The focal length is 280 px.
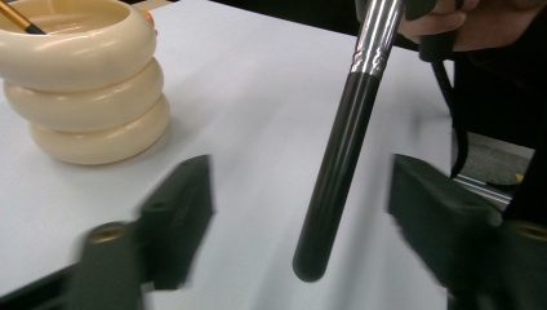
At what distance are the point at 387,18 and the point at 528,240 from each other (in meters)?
0.076

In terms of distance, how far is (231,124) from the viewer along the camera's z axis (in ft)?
0.901

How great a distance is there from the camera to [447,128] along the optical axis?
302 mm

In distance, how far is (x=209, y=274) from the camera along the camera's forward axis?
16.7 cm

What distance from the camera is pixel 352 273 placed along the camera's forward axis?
0.575ft

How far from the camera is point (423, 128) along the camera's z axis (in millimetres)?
298

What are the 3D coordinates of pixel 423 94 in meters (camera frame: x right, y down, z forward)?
(0.191, -0.077, 0.354)

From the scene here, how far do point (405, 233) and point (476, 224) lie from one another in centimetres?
2.6

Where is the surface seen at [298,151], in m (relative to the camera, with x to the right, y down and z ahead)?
(0.023, -0.003, 0.255)

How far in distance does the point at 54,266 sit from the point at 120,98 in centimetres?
11.0

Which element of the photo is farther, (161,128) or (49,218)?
(161,128)

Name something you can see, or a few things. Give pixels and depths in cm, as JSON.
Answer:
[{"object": "makeup brush", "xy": [338, 155], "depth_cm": 9.4}]

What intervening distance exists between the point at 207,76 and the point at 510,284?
0.334 metres

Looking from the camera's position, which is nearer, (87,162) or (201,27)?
(87,162)

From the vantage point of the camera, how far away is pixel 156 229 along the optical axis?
0.068 metres

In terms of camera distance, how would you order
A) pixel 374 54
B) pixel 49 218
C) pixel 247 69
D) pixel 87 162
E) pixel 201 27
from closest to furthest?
pixel 374 54
pixel 49 218
pixel 87 162
pixel 247 69
pixel 201 27

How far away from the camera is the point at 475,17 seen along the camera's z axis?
20.1 cm

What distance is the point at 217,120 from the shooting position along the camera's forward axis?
10.91 inches
